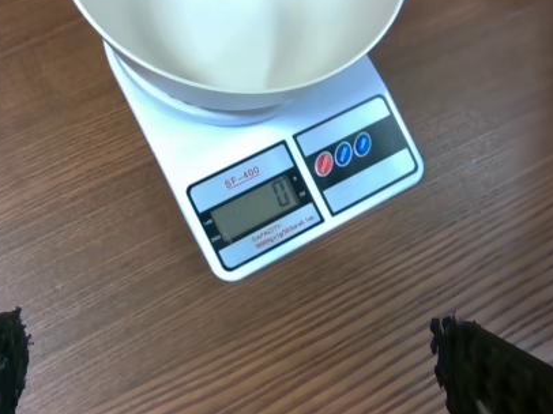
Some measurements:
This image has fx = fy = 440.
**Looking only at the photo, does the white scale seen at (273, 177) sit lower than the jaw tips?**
No.

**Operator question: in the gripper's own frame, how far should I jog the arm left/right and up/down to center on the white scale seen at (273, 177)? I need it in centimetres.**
The sideways and vertical offset from the gripper's axis to the white scale seen at (273, 177) is 1.9 centimetres right and 4.2 centimetres down.

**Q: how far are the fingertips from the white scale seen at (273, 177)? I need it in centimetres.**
The separation between the fingertips and the white scale seen at (273, 177) measures 17.5 centimetres.

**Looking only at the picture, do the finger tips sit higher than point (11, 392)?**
Yes.

